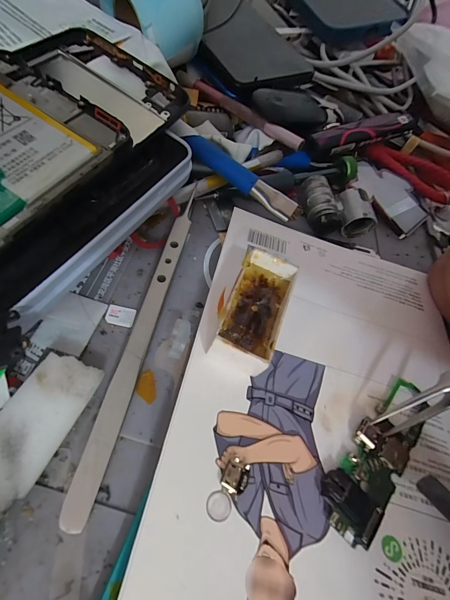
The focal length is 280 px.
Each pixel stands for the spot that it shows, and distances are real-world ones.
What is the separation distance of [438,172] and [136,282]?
0.26 m

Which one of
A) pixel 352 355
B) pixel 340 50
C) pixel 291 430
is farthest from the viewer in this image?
pixel 340 50

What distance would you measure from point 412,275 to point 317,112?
0.13m

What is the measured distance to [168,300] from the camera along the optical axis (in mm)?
131

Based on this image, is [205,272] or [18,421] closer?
[18,421]

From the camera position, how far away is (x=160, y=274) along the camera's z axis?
0.13m

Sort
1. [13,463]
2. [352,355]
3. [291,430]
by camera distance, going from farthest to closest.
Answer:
[352,355] > [291,430] > [13,463]

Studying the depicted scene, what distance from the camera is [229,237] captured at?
14.8 cm

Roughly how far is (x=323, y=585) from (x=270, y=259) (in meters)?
0.10

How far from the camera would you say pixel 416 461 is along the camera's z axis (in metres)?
0.11

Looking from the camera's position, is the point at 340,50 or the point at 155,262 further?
the point at 340,50

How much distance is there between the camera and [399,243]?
201mm

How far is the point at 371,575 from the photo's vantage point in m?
0.09

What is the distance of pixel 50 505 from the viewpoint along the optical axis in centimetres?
8.3

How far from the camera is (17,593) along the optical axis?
7.1cm

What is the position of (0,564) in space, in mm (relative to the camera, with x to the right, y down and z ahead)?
(-63, 74, 73)

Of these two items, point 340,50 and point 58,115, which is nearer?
point 58,115

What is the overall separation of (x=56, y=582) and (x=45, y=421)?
1.70 inches

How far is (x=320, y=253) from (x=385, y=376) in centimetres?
6.9

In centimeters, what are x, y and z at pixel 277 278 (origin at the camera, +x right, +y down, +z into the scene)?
(2.1, -0.9, 12.4)

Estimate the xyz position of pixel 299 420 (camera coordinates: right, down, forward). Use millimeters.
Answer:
(26, 44, 107)

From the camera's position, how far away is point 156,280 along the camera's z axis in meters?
0.12

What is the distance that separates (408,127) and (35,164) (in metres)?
0.24
